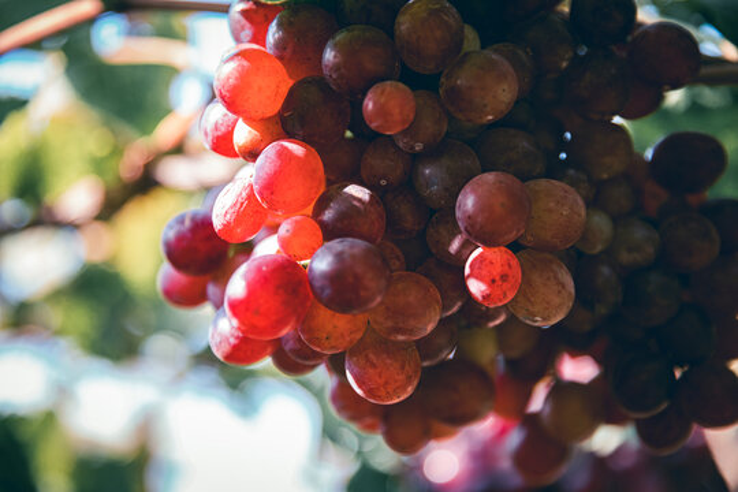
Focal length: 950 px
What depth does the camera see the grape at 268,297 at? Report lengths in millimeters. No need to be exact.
220 mm

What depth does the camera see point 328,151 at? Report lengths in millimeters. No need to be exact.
238 mm

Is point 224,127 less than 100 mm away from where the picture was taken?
No

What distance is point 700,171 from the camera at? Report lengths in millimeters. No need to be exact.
261 mm

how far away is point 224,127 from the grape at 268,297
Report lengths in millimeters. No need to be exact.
51 mm

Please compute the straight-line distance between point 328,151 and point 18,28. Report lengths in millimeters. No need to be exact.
134 mm

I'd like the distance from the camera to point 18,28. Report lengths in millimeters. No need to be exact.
308 mm

